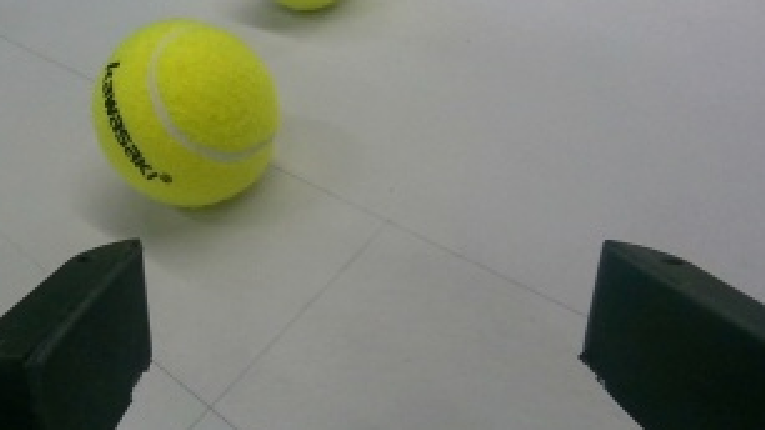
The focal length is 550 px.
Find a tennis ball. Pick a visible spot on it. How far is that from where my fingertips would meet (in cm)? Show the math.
Where the fingertips would meet: at (359, 273), depth ≈ 11.2 cm
Tennis ball: at (186, 113), depth ≈ 17.3 cm
Ahead = object depth - fingertip depth = 17.3 - 11.2 = 6.1 cm
Right of the fingertips ≈ -5.0 cm
Down from the fingertips ≈ -4.7 cm
Total distance = √(ahead² + right² + down²) = √(6.1² + (-5.0)² + (-4.7)²) = 9.2 cm
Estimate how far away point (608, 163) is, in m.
0.217
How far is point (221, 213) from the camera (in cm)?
21.4
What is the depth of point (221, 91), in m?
0.177
